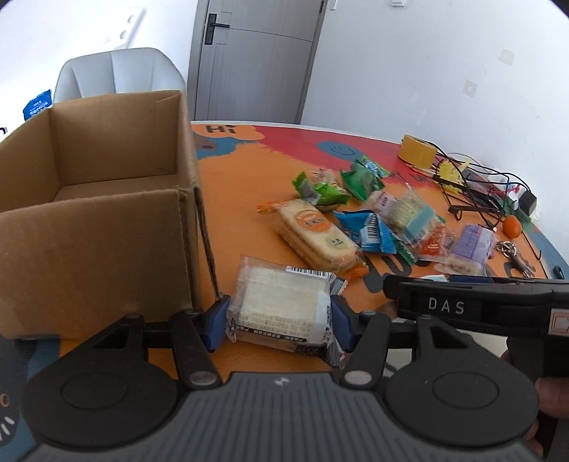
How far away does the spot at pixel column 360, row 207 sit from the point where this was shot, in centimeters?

28.0 cm.

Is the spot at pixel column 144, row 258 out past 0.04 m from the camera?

Yep.

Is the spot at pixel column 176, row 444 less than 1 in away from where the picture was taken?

Nope.

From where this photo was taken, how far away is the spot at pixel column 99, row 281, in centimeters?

8.9 cm.

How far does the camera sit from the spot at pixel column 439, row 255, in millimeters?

233 mm.

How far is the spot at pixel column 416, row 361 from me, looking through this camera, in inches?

2.4 in.

